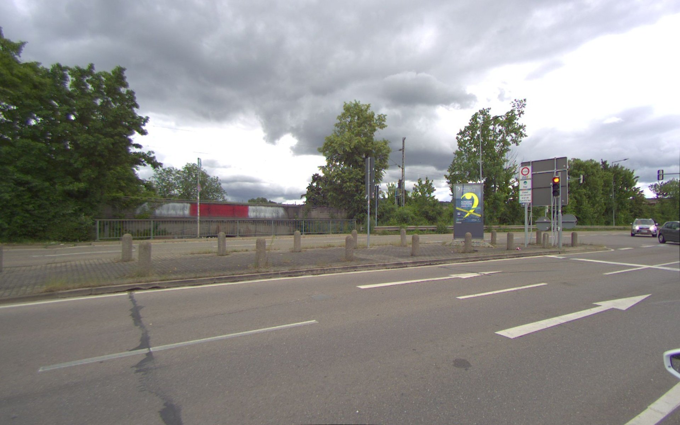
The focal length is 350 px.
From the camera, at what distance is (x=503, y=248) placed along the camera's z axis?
1413 cm

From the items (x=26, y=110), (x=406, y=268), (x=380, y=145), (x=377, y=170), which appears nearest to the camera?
(x=406, y=268)

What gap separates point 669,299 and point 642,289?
92cm

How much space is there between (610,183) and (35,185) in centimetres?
7517

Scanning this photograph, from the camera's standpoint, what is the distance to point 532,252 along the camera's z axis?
1412cm

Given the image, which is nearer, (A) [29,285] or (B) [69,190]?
(A) [29,285]

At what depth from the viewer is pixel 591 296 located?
261 inches

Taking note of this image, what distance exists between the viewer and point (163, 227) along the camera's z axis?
25.7m

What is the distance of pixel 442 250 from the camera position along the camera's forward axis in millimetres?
13029

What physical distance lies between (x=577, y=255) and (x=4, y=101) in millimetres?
23854

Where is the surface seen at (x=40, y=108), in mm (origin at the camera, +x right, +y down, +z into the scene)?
(-13571, -4583, 15684)

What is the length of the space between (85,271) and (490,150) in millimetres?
38704

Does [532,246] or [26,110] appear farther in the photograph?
[26,110]

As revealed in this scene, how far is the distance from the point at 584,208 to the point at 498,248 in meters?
48.3

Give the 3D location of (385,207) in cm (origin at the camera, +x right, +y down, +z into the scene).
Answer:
(378, -65, 3111)

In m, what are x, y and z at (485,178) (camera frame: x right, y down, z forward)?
(16.01, -3.97, 39.19)

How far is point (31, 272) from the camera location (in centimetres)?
809

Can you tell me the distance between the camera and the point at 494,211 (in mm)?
39015

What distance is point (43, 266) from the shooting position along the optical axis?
8.89 metres

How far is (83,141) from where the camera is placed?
15.7 metres

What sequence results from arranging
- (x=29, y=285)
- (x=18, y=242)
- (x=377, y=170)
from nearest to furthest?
(x=29, y=285) → (x=18, y=242) → (x=377, y=170)

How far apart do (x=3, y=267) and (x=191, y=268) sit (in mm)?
4834

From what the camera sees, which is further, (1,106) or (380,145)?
(380,145)
